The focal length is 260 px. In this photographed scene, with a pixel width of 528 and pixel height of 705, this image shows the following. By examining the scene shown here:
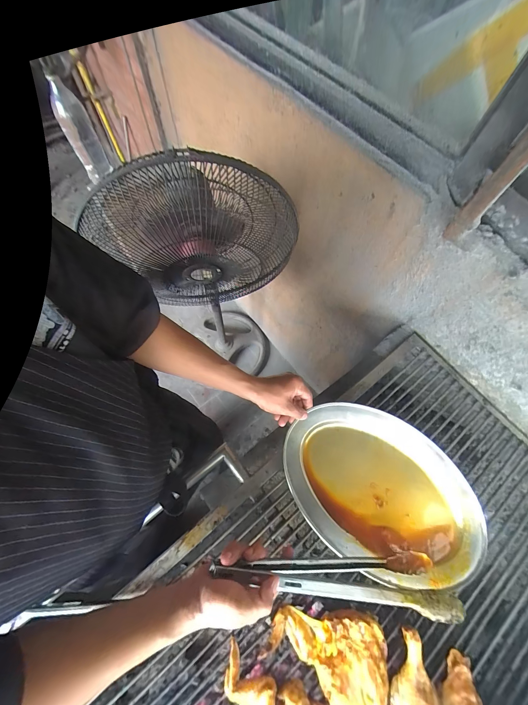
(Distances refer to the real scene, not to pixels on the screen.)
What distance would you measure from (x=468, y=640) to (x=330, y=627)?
0.234 meters

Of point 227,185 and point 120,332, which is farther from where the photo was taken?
point 227,185

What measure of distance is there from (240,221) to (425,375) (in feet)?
1.796

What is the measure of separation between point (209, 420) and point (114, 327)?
65.8 centimetres

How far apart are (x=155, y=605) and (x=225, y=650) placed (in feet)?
0.559

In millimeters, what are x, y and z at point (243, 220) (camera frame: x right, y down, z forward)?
(-45, -292, 580)

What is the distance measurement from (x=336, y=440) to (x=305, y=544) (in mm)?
187

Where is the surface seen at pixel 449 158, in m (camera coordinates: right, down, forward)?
(0.296, -0.308, 0.414)

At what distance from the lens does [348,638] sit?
0.393 m

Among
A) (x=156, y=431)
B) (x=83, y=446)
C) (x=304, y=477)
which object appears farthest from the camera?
(x=304, y=477)

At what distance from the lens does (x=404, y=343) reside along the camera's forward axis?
0.611 m

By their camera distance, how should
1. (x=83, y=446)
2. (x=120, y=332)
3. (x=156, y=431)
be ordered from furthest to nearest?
(x=156, y=431)
(x=120, y=332)
(x=83, y=446)

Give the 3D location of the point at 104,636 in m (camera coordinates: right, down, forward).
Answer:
(-0.180, 0.320, 0.293)

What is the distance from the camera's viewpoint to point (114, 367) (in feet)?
0.985

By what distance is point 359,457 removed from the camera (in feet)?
1.680

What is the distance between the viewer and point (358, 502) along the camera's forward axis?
0.488 metres

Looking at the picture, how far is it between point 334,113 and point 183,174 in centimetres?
28.6

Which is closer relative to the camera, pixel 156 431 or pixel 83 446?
pixel 83 446

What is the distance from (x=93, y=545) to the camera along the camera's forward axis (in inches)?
11.31

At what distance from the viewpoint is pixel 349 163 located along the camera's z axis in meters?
0.500

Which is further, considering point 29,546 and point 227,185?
point 227,185

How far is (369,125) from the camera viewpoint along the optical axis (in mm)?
456

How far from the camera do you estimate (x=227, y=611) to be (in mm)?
320
